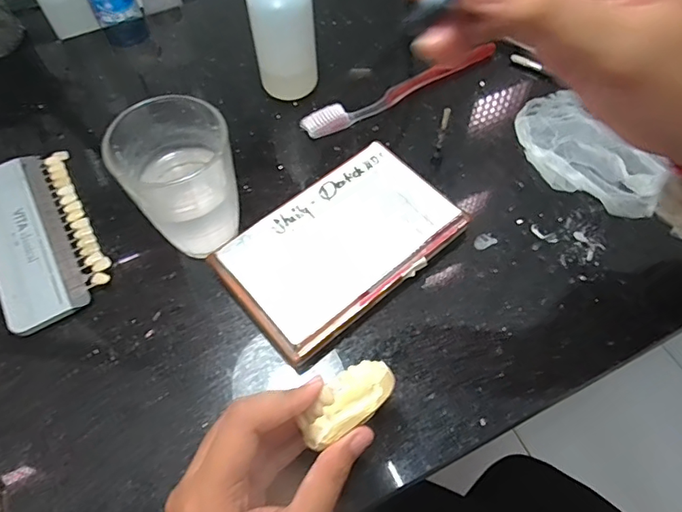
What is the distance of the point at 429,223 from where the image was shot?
329mm

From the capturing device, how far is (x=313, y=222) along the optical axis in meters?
0.332

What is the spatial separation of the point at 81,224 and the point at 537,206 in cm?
32.6

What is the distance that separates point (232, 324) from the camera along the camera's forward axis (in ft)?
1.045

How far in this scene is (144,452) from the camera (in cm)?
28.1

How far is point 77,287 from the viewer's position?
12.87 inches

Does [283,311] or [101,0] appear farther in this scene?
[101,0]

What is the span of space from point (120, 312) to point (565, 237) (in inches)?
12.08

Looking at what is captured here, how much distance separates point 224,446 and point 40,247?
0.226m

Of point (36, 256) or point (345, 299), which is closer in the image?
point (345, 299)

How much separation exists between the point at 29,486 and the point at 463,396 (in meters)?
0.246

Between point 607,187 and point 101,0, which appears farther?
point 101,0

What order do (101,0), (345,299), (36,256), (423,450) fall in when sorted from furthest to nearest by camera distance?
(101,0) → (36,256) → (345,299) → (423,450)

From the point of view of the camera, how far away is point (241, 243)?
12.74 inches

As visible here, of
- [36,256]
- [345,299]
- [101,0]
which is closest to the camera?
[345,299]

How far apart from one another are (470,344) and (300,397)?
13.1cm

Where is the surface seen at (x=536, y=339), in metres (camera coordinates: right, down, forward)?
(0.122, 0.052, 0.310)

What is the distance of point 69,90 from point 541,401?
1.843 feet

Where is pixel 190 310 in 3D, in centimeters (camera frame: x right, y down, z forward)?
(-9.9, 3.5, 32.4)

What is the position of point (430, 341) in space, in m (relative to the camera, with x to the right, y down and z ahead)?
(0.056, 0.054, 0.311)

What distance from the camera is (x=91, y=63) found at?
504 millimetres

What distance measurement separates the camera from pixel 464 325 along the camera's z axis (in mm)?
316

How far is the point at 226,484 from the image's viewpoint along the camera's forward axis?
0.205 m
